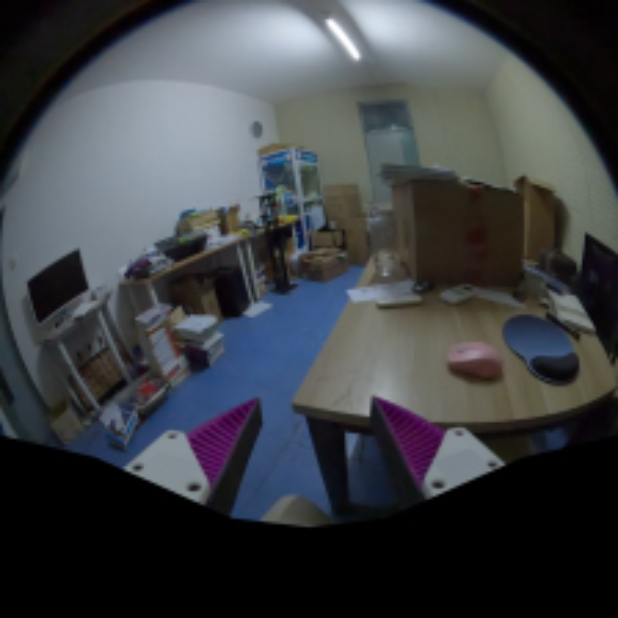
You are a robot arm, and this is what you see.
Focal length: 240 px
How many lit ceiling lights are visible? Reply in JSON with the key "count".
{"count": 1}
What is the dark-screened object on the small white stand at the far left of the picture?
It is a computer monitor with a white frame.
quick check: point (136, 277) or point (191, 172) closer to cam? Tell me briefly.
That's point (136, 277).
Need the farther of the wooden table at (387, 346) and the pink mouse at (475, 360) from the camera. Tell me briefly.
Looks like the wooden table.
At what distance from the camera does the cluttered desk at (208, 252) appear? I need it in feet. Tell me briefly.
6.4 ft or so.
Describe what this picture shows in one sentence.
A fisheye view of a cluttered office with a blue floor, desks, cardboard boxes and stacks of books, with two gripper fingers at the bottom.
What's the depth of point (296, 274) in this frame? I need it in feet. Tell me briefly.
That's 10.2 ft.
